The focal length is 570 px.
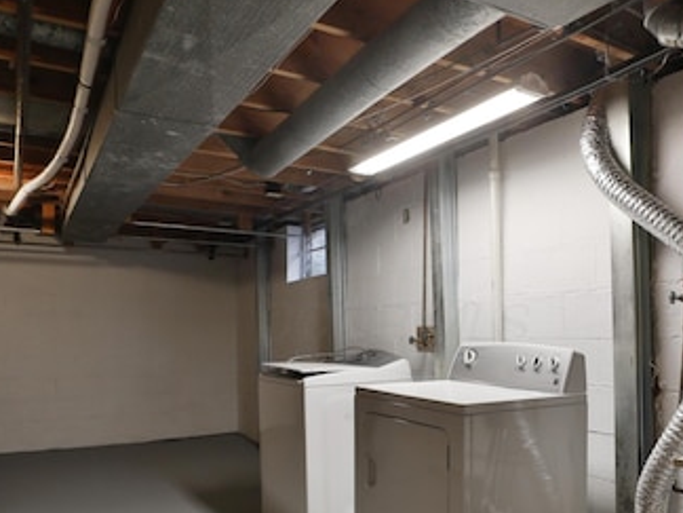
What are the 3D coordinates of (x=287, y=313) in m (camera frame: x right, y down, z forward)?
(-0.51, 0.59, 5.74)

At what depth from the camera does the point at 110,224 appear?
16.0 ft

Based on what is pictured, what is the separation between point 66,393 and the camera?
245 inches

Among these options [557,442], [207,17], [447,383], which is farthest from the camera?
[447,383]

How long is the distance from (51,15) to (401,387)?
79.4 inches

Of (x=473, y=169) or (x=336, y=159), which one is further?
(x=336, y=159)

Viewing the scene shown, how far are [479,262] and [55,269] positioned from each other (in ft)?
16.2

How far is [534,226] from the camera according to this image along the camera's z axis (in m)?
2.83

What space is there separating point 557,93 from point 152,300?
532 centimetres

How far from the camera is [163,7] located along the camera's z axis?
5.73ft

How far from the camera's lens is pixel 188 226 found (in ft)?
19.2

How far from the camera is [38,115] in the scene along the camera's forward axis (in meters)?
3.57

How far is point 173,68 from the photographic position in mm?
2129

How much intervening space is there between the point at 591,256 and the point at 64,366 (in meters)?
5.64

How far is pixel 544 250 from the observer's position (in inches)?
109

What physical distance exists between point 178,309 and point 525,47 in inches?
213

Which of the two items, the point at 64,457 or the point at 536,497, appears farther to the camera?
the point at 64,457

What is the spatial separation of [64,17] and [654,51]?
7.43 feet

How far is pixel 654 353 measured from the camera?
220 centimetres

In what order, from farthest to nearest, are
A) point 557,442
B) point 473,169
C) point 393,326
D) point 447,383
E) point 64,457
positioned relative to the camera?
point 64,457 → point 393,326 → point 473,169 → point 447,383 → point 557,442

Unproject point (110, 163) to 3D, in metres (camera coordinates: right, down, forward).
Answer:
(-1.18, -0.46, 3.19)

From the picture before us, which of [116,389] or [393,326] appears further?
[116,389]

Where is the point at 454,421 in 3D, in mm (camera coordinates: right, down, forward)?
(417, 605, 2006)
